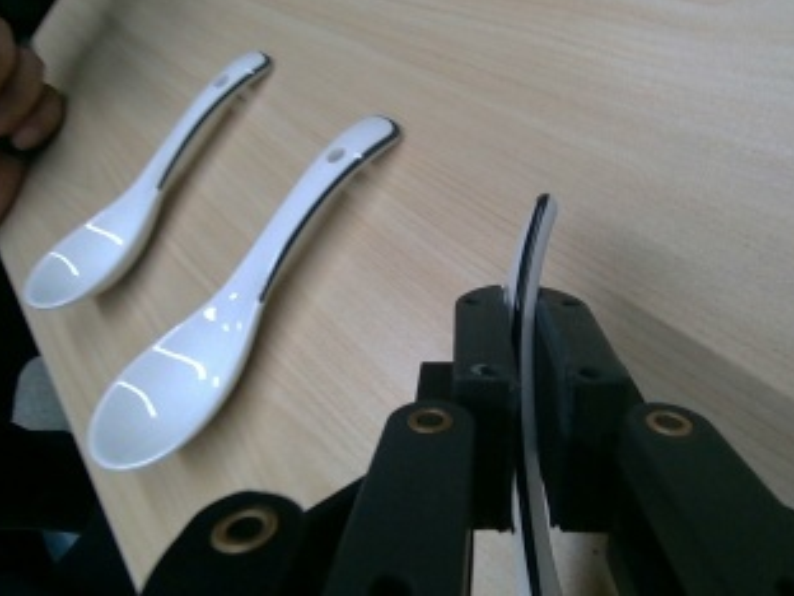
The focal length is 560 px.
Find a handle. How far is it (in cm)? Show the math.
Pixel: (372, 133)
Edge pixels: (237, 294), (382, 117)
Size in the image = √((382 - 237)² + (294 - 117)²) = 229 px
Actual size ≈ 7.2 cm
Distance = focal length · actual size / size in the image = 560 · 7.2 / 229 = 17.6 cm
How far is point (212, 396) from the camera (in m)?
0.16
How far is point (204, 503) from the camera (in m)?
0.17
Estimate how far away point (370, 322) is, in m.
0.16
